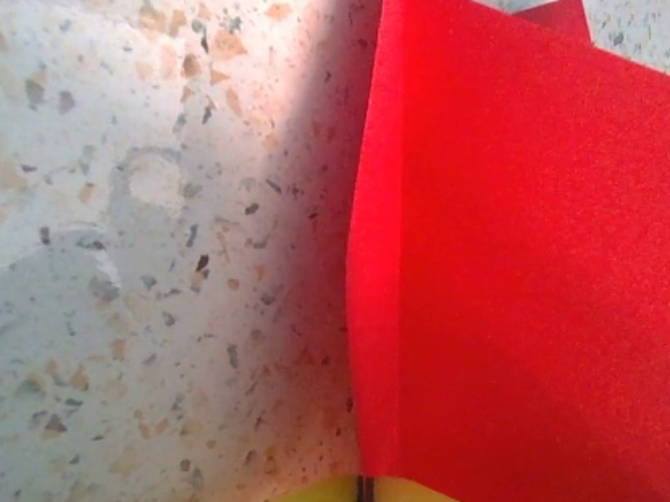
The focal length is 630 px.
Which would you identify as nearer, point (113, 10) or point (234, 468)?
point (113, 10)

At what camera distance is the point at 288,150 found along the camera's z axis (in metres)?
0.091

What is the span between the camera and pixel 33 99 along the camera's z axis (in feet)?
0.214

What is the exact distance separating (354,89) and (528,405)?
0.192ft

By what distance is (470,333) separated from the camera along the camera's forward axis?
0.103m

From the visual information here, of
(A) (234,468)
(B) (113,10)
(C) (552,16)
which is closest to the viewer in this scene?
(B) (113,10)

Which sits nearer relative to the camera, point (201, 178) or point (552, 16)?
point (201, 178)

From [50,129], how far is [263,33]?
0.032 m

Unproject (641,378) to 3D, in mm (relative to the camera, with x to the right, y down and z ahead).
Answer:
(48, 20, 96)

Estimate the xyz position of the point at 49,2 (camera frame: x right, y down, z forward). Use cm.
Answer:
(-2.9, -2.5, 6.5)

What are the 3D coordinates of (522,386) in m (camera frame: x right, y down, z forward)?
(0.031, 0.022, 0.102)

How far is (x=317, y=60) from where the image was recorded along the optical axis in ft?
0.305

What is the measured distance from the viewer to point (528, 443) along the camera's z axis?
0.339 feet

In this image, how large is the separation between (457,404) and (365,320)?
0.025m

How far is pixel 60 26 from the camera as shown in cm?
6.6

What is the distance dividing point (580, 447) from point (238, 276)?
6.3 cm

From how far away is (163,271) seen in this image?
79 millimetres

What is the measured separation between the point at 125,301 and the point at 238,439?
2.9 cm

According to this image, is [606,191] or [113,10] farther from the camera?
[606,191]

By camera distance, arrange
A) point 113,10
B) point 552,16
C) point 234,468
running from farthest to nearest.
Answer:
point 552,16 > point 234,468 > point 113,10

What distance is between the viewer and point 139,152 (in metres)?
0.075

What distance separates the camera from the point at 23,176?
0.215 feet

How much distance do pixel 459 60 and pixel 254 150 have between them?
0.114 feet
